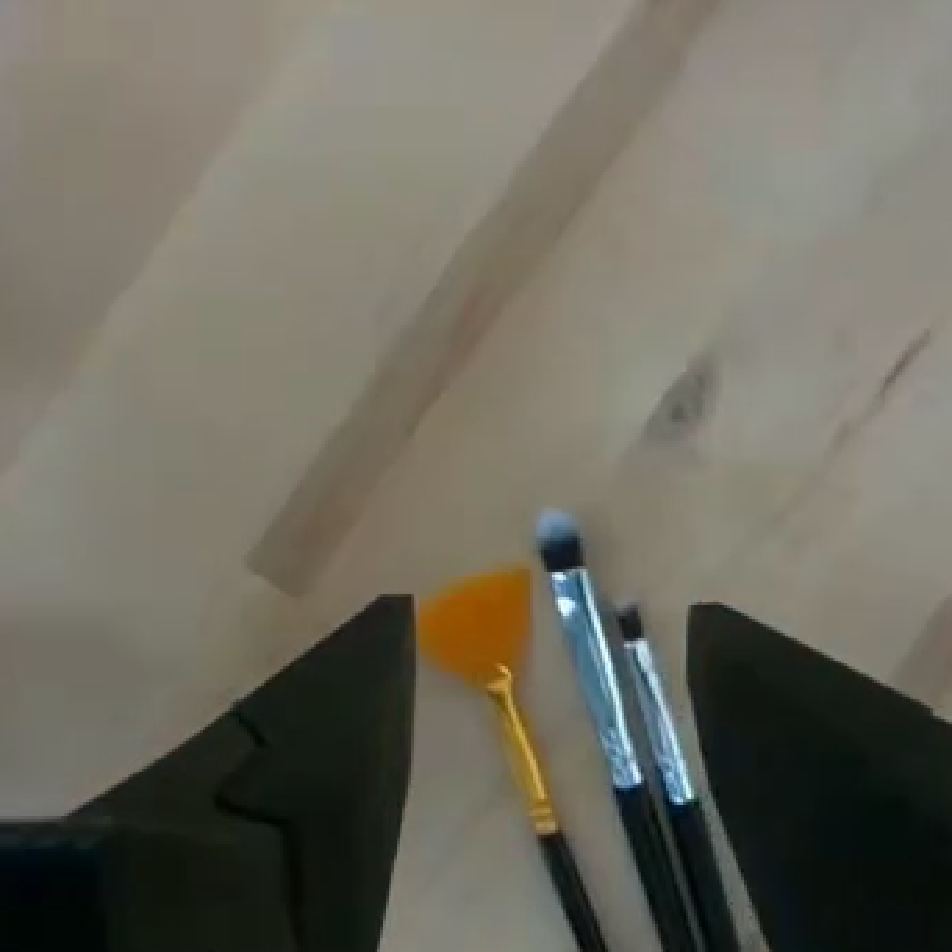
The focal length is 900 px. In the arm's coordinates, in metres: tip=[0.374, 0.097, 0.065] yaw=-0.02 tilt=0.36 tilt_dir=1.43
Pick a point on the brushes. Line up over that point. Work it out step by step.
Brushes: at (609, 717)
Where the gripper would land: (516, 588)
Offset right in the image ≈ 0.016 m
Offset up in the image ≈ -0.024 m
Image right, in the arm's axes = (cos(yaw), sin(yaw)) = (cos(-0.02), sin(-0.02)) = (1.000, -0.020)
Image up, in the arm's axes = (-sin(yaw), cos(yaw)) = (0.020, 1.000)
Move = offset right × image right + offset up × image up = 0.016 × (1.000, -0.020) + (-0.024) × (0.020, 1.000) = (0.016, -0.024) m
Target = tip + move = (0.374, 0.097) + (0.016, -0.024) = (0.390, 0.073) m
Length of the move = √(0.016² + (-0.024)²) = 0.029 m
Lined up to begin with (within 0.02 m)? 0.029 ≥ 0.02, so no
